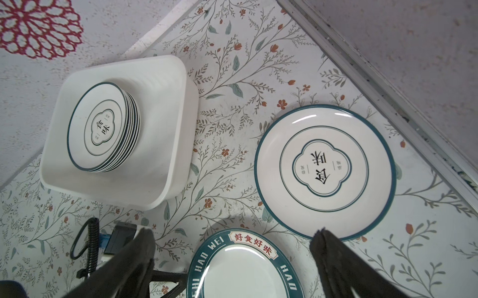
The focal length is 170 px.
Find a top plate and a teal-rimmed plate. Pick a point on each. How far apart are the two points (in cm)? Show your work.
Top plate: at (324, 168), depth ≈ 25.0 cm
Teal-rimmed plate: at (239, 265), depth ≈ 26.6 cm
Difference in the image plane ≈ 19.4 cm
Depth difference = 26.6 − 25.0 = 1.6 cm
Total distance = √(difference in the image plane² + depth difference²) = √(19.4² + 1.6²) = 19.5 cm
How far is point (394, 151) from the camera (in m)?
0.225
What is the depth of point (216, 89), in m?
0.335
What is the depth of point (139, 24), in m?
0.414
